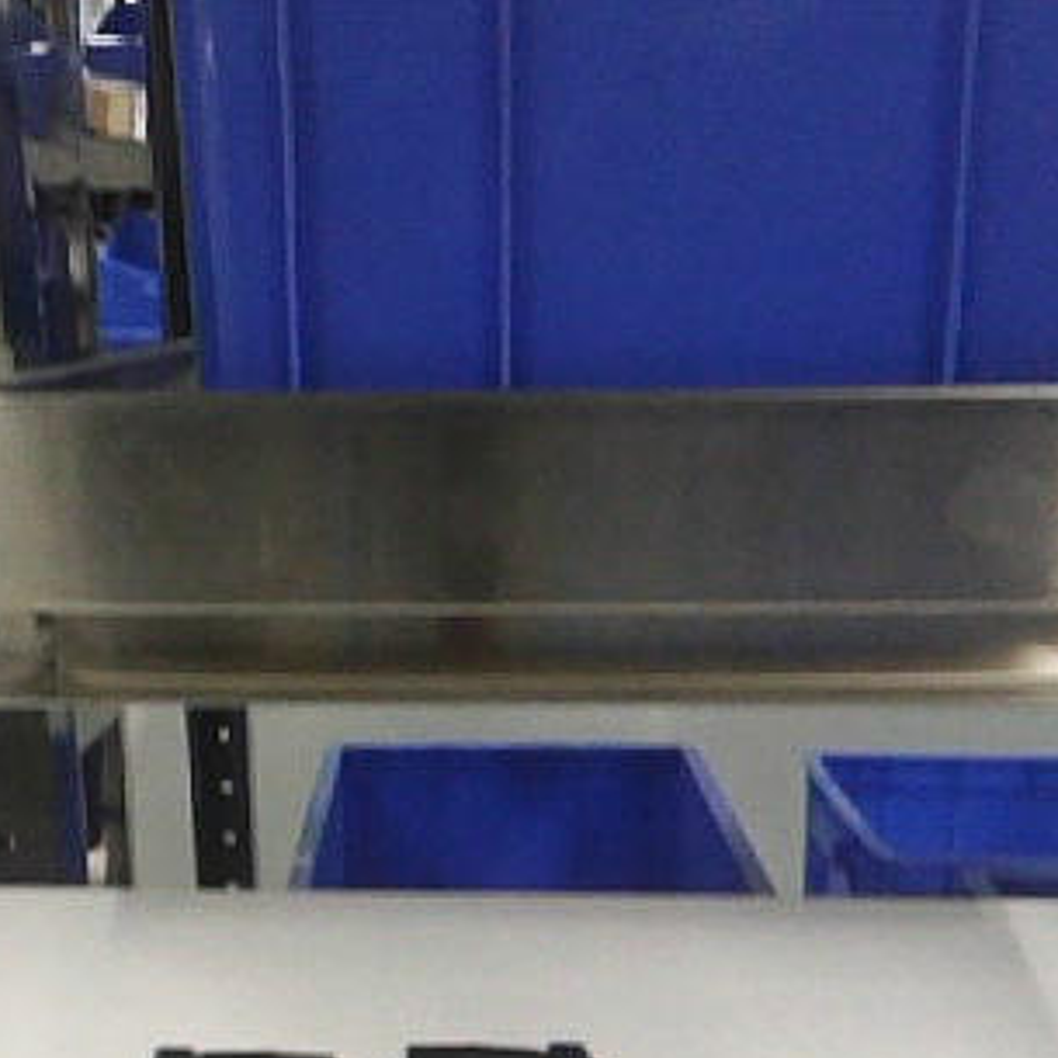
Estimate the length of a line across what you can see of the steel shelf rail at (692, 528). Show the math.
True span: about 10.2 cm
Edge pixels: (692, 393), (692, 695)
Apparent span = 695 - 393 = 302 px
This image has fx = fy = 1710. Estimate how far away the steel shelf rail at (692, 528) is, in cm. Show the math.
Depth = focal length * true span / apparent span = 1710 * 10.2 / 302 = 57.8 cm
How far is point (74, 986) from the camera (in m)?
0.54
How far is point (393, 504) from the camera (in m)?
0.54
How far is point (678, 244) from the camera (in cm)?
52.5
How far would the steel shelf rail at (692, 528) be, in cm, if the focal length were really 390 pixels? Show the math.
Depth = focal length * true span / apparent span = 390 * 10.2 / 302 = 13.2 cm
